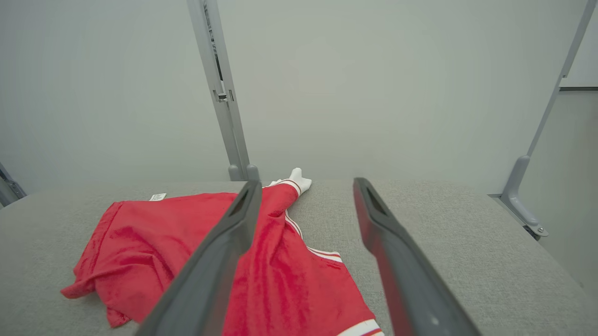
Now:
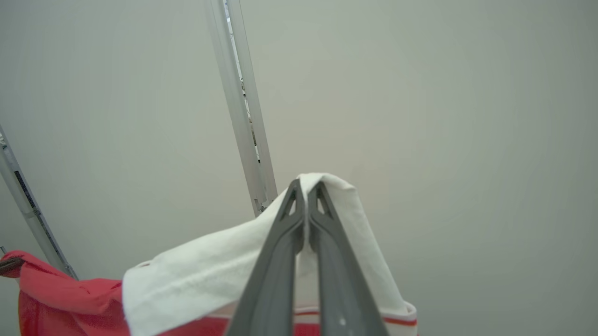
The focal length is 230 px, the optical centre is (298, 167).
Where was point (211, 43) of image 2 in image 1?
out of view
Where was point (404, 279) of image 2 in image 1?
[336, 143]
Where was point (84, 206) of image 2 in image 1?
[45, 115]
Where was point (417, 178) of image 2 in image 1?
[345, 62]
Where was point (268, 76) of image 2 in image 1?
out of view
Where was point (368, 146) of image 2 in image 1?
[311, 36]
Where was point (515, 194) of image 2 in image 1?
[406, 71]
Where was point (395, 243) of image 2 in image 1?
[330, 116]
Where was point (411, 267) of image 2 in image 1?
[341, 133]
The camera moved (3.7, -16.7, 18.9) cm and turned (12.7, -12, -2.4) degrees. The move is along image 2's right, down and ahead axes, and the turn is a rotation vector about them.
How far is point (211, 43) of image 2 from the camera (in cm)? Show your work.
Match in image 1: out of view, so can't triangulate
Depth ≈ 50.1 cm
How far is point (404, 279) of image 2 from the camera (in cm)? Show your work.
Match in image 1: (336, 143)
Lens distortion: small
Corrected for the turn = (336, 143) rotated by (-12.7, 12, 2.4) degrees = (388, 197)
Parallax in y = 197 - 279 = -82 px
Pixels from centre = 197 - 167 = 30 px
Depth = (focal length * move down - pixels from centre * move ahead) / parallax = (230 * (-16.7) - 30 * 18.9) / (-82) = (-3841 - 567) / (-82) = -4408 / (-82) = 53.8 cm
